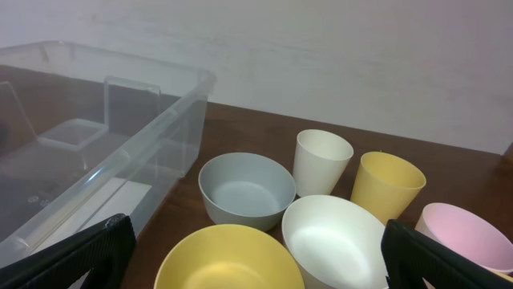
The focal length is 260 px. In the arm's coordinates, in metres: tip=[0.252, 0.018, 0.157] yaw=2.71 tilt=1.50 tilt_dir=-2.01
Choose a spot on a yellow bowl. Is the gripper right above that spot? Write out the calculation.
Yellow bowl: at (228, 257)
Spot straight below the gripper: below the image
Gap right in the image ≈ -0.012 m
Gap up in the image ≈ 0.107 m
Image right, in the arm's axes = (cos(yaw), sin(yaw)) = (cos(2.71), sin(2.71)) = (-0.908, 0.418)
Image up, in the arm's axes = (-sin(yaw), cos(yaw)) = (-0.418, -0.908)
Move = gap right × image right + gap up × image up = -0.012 × (-0.908, 0.418) + 0.107 × (-0.418, -0.908) = (-0.034, -0.102) m
Goal = tip + move = (0.252, 0.018) + (-0.034, -0.102) = (0.218, -0.084) m
Length of the move = √((-0.034)² + (-0.102)²) = 0.108 m
Lined up (within 0.02 m)? 0.108 ≥ 0.02, so no
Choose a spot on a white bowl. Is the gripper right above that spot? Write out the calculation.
White bowl: at (332, 229)
Spot straight below the gripper: below the image
Gap right in the image ≈ 0.110 m
Gap up in the image ≈ 0.162 m
Image right, in the arm's axes = (cos(yaw), sin(yaw)) = (cos(2.71), sin(2.71)) = (-0.908, 0.418)
Image up, in the arm's axes = (-sin(yaw), cos(yaw)) = (-0.418, -0.908)
Move = gap right × image right + gap up × image up = 0.110 × (-0.908, 0.418) + 0.162 × (-0.418, -0.908) = (-0.168, -0.101) m
Goal = tip + move = (0.252, 0.018) + (-0.168, -0.101) = (0.084, -0.083) m
Length of the move = √((-0.168)² + (-0.101)²) = 0.196 m
Lined up (within 0.02 m)? 0.196 ≥ 0.02, so no
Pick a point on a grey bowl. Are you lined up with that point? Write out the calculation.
Grey bowl: at (246, 183)
Spot straight below the gripper: below the image
Gap right in the image ≈ 0.003 m
Gap up in the image ≈ 0.238 m
Image right, in the arm's axes = (cos(yaw), sin(yaw)) = (cos(2.71), sin(2.71)) = (-0.908, 0.418)
Image up, in the arm's axes = (-sin(yaw), cos(yaw)) = (-0.418, -0.908)
Move = gap right × image right + gap up × image up = 0.003 × (-0.908, 0.418) + 0.238 × (-0.418, -0.908) = (-0.102, -0.215) m
Goal = tip + move = (0.252, 0.018) + (-0.102, -0.215) = (0.150, -0.197) m
Length of the move = √((-0.102)² + (-0.215)²) = 0.238 m
Lined up (within 0.02 m)? 0.238 ≥ 0.02, so no
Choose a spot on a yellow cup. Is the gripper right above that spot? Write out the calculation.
Yellow cup: at (380, 195)
Spot straight below the gripper: below the image
Gap right in the image ≈ 0.157 m
Gap up in the image ≈ 0.170 m
Image right, in the arm's axes = (cos(yaw), sin(yaw)) = (cos(2.71), sin(2.71)) = (-0.908, 0.418)
Image up, in the arm's axes = (-sin(yaw), cos(yaw)) = (-0.418, -0.908)
Move = gap right × image right + gap up × image up = 0.157 × (-0.908, 0.418) + 0.170 × (-0.418, -0.908) = (-0.214, -0.089) m
Goal = tip + move = (0.252, 0.018) + (-0.214, -0.089) = (0.038, -0.071) m
Length of the move = √((-0.214)² + (-0.089)²) = 0.232 m
Lined up (within 0.02 m)? 0.232 ≥ 0.02, so no
